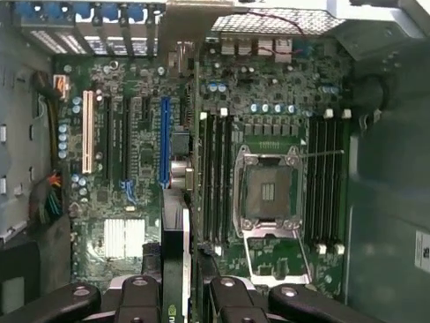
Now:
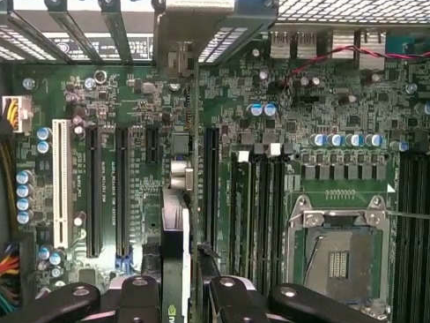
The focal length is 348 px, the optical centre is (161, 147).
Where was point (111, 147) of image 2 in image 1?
[120, 111]
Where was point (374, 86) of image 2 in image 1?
[291, 74]
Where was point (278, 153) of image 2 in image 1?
[225, 114]
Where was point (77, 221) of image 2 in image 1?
[97, 156]
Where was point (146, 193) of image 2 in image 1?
[142, 141]
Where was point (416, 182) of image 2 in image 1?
[319, 137]
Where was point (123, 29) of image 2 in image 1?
[129, 35]
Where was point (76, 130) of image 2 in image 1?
[97, 98]
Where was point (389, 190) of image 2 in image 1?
[302, 143]
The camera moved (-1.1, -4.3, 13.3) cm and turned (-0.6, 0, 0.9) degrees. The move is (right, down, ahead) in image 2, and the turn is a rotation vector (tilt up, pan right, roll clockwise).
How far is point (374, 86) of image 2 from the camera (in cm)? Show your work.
Same point in image 1: (291, 74)
Lens distortion: small
Corrected for the turn = (291, 74) rotated by (0.6, 0, -0.9) degrees = (290, 68)
Parallax in x = 290 - 374 = -84 px
Pixels from centre = 290 - 161 = 129 px
Depth = (focal length * move right - pixels from centre * move ahead) / parallax = (348 * (-1.1) - 129 * 13.3) / (-84) = (-382.8 - 1715.7) / (-84) = -2098.5 / (-84) = 25.0 cm
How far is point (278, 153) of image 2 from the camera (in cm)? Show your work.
Same point in image 1: (225, 114)
Lens distortion: small
Corrected for the turn = (225, 114) rotated by (0.6, 0, -0.9) degrees = (225, 109)
Parallax in x = 225 - 278 = -53 px
Pixels from centre = 225 - 161 = 64 px
Depth = (focal length * move right - pixels from centre * move ahead) / parallax = (348 * (-1.1) - 64 * 13.3) / (-53) = (-382.8 - 851.2) / (-53) = -1234 / (-53) = 23.3 cm
